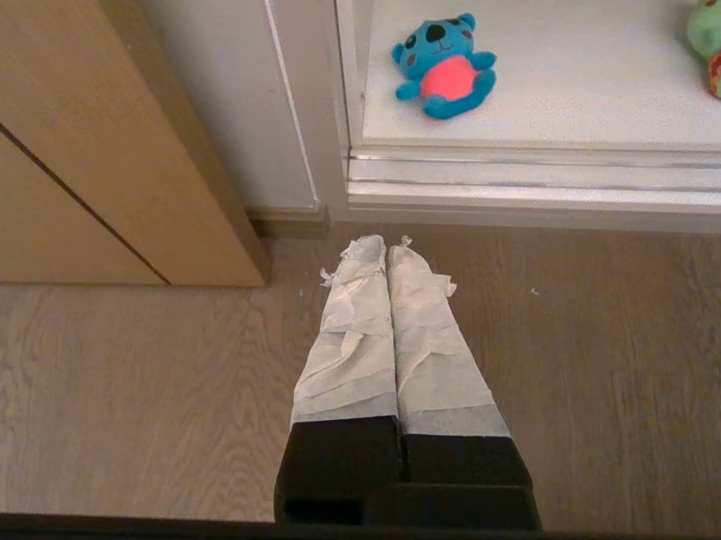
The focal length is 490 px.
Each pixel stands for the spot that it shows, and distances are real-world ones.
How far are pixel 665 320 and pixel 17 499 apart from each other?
94.3 cm

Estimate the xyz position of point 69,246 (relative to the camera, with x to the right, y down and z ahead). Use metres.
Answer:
(-0.383, -0.031, 0.622)

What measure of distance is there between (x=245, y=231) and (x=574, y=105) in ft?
1.777

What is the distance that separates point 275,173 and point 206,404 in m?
0.341

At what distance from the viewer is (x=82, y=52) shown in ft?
1.100

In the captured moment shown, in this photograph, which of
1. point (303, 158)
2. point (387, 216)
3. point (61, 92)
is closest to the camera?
point (61, 92)

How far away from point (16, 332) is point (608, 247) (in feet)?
3.057

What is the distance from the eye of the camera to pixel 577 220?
0.760 metres

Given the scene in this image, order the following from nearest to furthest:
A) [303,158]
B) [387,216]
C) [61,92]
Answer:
[61,92] < [303,158] < [387,216]

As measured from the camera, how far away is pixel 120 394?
0.697m

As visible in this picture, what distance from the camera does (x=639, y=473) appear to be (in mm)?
635

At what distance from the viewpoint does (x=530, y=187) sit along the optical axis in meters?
0.735

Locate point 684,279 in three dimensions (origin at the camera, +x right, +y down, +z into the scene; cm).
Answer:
(47.4, 1.4, 73.7)

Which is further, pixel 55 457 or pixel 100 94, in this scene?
pixel 55 457

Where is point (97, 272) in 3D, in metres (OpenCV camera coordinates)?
(-0.389, 0.004, 0.701)

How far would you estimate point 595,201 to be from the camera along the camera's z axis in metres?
0.722

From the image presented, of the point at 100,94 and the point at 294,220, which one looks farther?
the point at 294,220

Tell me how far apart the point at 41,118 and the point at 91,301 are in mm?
430

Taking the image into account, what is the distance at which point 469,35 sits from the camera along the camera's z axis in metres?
0.749

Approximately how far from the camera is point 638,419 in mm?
661

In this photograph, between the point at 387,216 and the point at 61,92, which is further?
the point at 387,216

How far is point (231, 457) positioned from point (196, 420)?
74mm

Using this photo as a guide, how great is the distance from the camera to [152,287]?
0.761 meters
